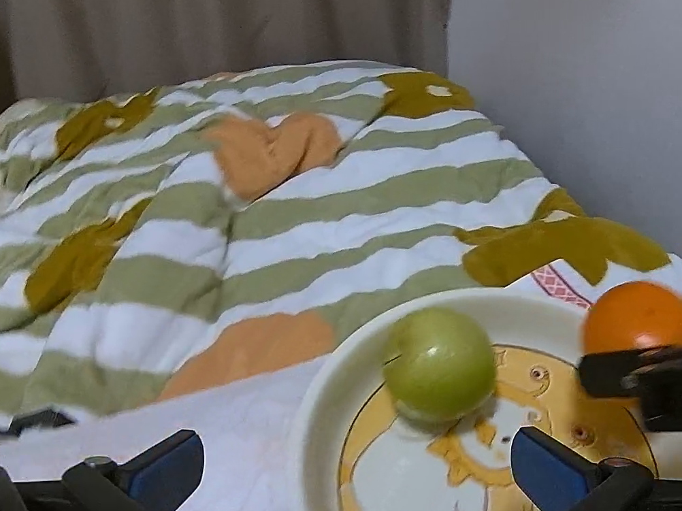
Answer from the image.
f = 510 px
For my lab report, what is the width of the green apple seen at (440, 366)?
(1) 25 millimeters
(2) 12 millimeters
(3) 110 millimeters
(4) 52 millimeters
4
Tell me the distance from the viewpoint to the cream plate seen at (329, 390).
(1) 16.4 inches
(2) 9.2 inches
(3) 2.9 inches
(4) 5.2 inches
2
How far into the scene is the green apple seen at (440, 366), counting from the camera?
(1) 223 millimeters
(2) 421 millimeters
1
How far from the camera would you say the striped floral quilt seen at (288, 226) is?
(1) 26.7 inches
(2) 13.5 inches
1
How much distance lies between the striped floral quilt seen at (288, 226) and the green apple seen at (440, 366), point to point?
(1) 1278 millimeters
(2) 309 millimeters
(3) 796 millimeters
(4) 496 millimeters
4
